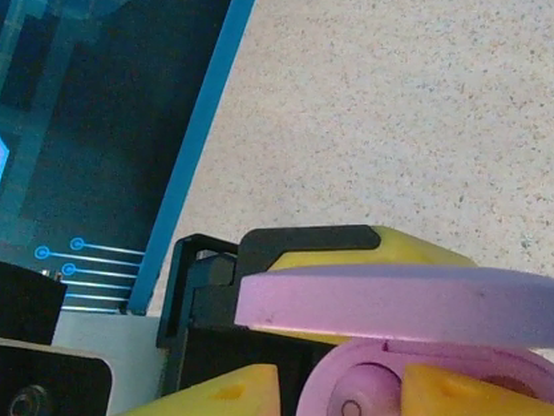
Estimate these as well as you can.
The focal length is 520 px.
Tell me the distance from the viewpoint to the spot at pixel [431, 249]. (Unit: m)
0.113
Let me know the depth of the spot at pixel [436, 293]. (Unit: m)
0.062
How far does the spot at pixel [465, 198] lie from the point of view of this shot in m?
0.396
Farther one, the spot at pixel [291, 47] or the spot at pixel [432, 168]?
spot at pixel [291, 47]
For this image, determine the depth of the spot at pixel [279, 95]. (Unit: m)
0.603
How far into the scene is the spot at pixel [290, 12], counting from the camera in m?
0.620
